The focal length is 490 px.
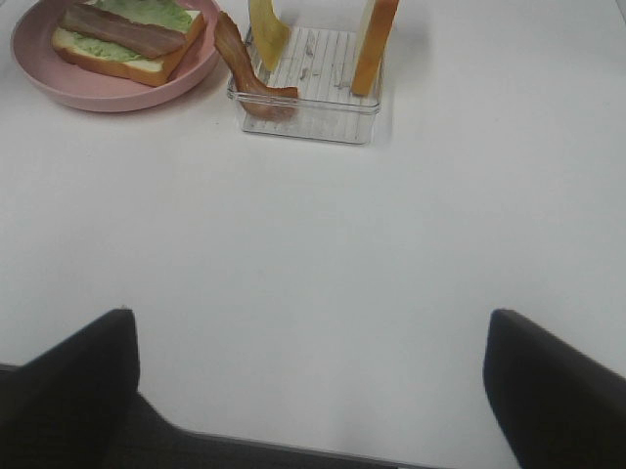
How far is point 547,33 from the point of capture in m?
0.544

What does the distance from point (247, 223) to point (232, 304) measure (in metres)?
0.070

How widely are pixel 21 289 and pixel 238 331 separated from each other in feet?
0.521

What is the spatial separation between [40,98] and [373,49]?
313 millimetres

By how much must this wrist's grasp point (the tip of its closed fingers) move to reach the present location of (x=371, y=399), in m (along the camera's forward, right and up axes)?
(0.192, 0.037, -0.084)

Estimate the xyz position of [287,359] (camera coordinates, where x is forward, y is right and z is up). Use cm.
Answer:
(32.6, -1.7, -9.4)

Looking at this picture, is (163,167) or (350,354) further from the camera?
(163,167)

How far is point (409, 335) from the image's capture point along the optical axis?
33.8 cm

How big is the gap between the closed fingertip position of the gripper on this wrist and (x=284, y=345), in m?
0.219

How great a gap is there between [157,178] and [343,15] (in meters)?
0.295

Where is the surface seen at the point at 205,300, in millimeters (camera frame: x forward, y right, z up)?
(349, -76, -59)

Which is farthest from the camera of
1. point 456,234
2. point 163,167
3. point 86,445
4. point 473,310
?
point 163,167

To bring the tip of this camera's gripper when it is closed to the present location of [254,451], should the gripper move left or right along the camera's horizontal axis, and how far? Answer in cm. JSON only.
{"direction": "left", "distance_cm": 3.5}

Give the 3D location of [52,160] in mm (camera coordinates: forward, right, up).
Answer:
(421, -223, 48)

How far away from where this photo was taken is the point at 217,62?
0.490 metres

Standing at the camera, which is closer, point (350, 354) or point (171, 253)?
point (350, 354)

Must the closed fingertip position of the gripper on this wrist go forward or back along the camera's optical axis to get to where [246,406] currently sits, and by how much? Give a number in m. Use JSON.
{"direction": "forward", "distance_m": 0.188}

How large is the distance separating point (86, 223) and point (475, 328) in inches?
11.89

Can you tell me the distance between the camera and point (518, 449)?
0.106m

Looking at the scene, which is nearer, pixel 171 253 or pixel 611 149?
pixel 171 253

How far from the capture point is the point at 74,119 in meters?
0.450

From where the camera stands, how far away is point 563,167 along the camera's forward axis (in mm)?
430

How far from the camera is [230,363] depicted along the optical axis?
0.323 meters

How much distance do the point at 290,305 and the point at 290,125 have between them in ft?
0.557

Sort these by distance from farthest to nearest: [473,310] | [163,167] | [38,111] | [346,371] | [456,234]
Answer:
[38,111] → [163,167] → [456,234] → [473,310] → [346,371]

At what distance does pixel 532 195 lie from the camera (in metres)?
0.412

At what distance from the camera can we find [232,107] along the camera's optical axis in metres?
0.466
